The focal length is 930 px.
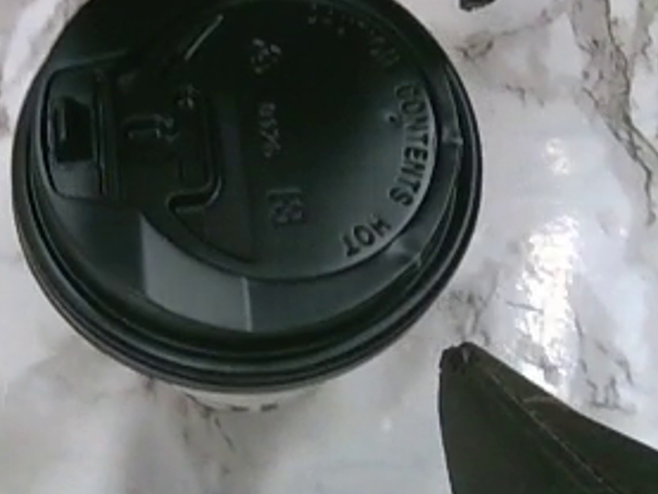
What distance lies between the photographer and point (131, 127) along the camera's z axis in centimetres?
16.4

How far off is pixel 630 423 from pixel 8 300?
18.8cm

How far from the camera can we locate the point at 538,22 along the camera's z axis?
32.4cm

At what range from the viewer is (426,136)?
0.575 ft

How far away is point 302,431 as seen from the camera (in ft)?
0.883

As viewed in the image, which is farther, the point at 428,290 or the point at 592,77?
the point at 592,77

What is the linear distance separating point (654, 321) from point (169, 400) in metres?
0.148

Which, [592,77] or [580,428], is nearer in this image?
[580,428]

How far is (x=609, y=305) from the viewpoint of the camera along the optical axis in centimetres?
29.1

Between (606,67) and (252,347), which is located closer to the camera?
(252,347)

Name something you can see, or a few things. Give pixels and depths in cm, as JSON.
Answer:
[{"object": "lid", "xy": [245, 172], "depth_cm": 16.7}]

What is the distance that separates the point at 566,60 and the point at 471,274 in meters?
0.085

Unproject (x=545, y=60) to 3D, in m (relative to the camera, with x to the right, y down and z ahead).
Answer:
(0.072, -0.062, 0.319)

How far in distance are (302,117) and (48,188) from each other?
0.048 meters

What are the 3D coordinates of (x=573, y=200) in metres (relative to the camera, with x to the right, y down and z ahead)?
(0.077, -0.015, 0.302)

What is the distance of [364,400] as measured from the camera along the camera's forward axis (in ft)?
0.899

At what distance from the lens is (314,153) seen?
0.170 metres

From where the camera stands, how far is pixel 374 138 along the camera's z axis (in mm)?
173
